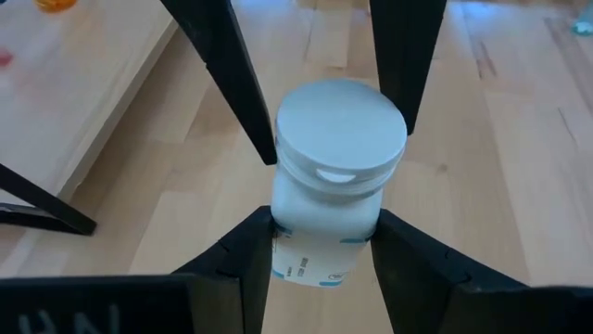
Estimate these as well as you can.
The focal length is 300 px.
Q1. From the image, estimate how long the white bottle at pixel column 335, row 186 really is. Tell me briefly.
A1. Maybe 7.9cm.

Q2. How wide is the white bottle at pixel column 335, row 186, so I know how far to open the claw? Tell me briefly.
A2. Maybe 3.4cm.

